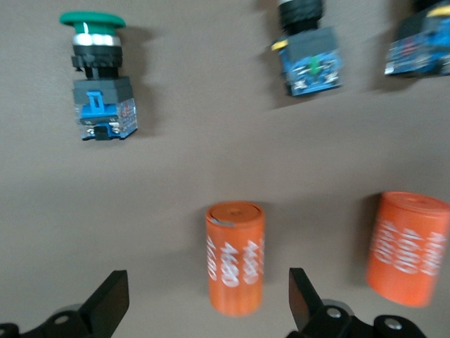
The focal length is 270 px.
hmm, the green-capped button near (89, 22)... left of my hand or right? left
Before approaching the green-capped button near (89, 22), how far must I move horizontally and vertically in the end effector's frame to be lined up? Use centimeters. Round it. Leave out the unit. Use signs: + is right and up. -7, 15
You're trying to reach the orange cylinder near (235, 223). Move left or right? right
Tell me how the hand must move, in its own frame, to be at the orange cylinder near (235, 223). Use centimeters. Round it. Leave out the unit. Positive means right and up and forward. 2, 2, 3
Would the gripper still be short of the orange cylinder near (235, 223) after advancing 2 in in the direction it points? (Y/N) N
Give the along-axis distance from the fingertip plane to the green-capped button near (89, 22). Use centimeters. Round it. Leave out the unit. 1
